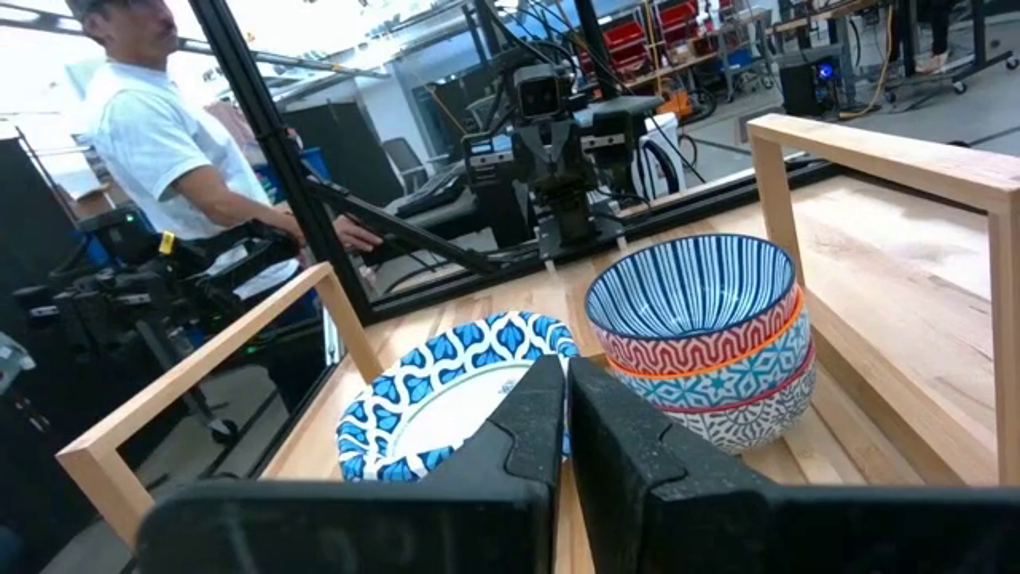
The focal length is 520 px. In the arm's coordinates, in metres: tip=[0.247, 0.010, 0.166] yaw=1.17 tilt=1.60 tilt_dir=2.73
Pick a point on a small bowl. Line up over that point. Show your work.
Small bowl: at (692, 300)
Going straight down, the gripper lands: below the image
Gap right in the image ~ 0.079 m
Gap up in the image ~ 0.241 m
Image right, in the arm's axes = (cos(yaw), sin(yaw)) = (cos(1.17), sin(1.17)) = (0.390, 0.921)
Image up, in the arm's axes = (-sin(yaw), cos(yaw)) = (-0.921, 0.390)
Move = gap right * image right + gap up * image up = 0.079 * (0.390, 0.921) + 0.241 * (-0.921, 0.390) = (-0.191, 0.167) m
Goal = tip + move = (0.247, 0.010) + (-0.191, 0.167) = (0.056, 0.177) m
Length of the move = sqrt((-0.191)**2 + 0.167**2) = 0.254 m
Lined up before the move (within 0.02 m)? 0.254 >= 0.02, so no
